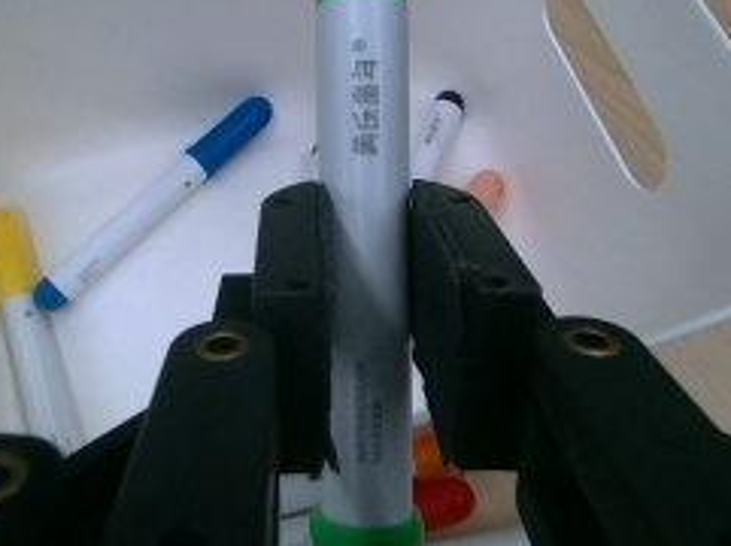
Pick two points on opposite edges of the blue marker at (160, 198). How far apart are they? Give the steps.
Real span ≈ 13.3 cm
Opposite edges: (39, 307), (268, 102)
Span in pixels = √((268 - 39)² + (307 - 102)²) = 307 px
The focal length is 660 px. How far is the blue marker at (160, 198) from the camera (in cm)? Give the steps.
Distance from the camera = focal length · real span / span in pixels = 660 · 13.3 / 307 = 28.6 cm
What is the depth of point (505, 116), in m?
0.286
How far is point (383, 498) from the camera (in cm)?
10.2
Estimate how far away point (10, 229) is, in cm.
28.4
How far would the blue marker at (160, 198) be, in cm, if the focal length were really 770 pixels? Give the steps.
Distance from the camera = focal length · real span / span in pixels = 770 · 13.3 / 307 = 33.4 cm
